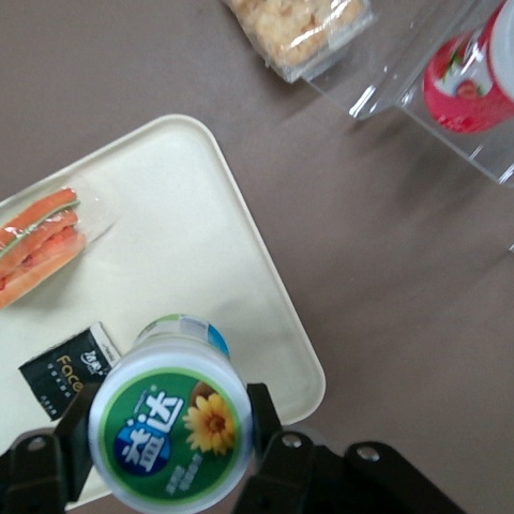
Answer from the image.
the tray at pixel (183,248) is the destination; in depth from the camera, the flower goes farther
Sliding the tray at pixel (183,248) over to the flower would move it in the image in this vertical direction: down.
